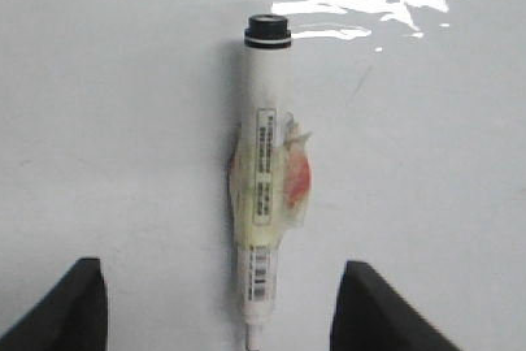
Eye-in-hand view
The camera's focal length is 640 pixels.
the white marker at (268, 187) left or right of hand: right
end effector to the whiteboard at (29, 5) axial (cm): 12.9
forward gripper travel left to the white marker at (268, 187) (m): 0.100
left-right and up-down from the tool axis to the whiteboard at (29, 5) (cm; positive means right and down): [-6.5, -3.1]
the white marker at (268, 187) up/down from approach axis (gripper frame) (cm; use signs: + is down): 2.6
